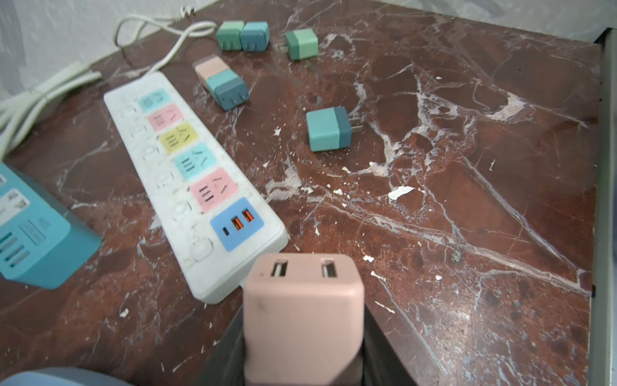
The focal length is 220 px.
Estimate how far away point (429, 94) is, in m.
0.293
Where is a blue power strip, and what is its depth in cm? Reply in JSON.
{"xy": [50, 245], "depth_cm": 17.6}
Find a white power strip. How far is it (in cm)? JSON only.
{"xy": [221, 224], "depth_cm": 17.7}
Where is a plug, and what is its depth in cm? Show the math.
Position in the image: (303, 295)
Opposite edges: (243, 318), (363, 319)
Size in the image = sqrt((363 - 243)^2 + (319 - 318)^2) = 120 px
Real size: about 3.8 cm
Depth = focal length * real size / size in the image = 220 * 3.8 / 120 = 7.0 cm
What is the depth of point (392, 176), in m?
0.228
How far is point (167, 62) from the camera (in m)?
0.373
